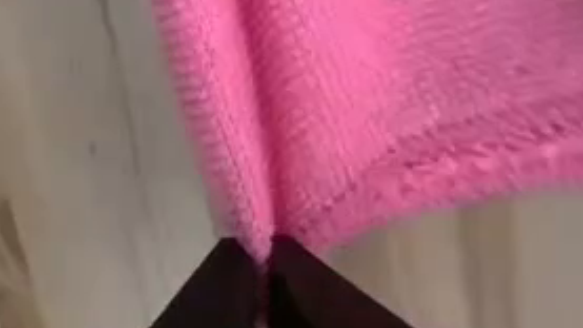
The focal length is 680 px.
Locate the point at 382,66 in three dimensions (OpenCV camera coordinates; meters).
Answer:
(0.014, -0.016, 0.116)

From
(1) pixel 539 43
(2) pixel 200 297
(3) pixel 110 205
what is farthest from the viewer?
(3) pixel 110 205

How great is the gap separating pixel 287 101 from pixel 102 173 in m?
0.04

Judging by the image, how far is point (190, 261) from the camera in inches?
5.38

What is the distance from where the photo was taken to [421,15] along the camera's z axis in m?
0.11

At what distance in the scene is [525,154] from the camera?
0.376ft

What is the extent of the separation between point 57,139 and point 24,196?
16 mm

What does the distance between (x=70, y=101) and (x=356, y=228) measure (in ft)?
0.20

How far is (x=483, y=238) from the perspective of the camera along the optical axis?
12.5cm

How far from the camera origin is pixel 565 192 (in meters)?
0.12

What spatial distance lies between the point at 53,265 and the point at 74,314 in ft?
0.04

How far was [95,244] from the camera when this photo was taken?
0.14 metres

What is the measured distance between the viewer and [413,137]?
119 millimetres

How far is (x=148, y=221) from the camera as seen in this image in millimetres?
136

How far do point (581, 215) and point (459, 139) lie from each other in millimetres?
24

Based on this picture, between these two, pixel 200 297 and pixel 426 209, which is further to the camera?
pixel 426 209

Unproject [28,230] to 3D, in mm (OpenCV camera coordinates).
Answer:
(-57, 14, 142)

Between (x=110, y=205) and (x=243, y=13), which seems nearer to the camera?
(x=243, y=13)

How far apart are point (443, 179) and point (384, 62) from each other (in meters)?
0.02

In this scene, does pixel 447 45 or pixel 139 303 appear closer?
pixel 447 45

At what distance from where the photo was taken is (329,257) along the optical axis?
0.13 metres

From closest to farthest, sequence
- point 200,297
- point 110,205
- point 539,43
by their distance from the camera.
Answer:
point 200,297, point 539,43, point 110,205

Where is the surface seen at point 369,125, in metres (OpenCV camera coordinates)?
(0.013, -0.007, 0.118)
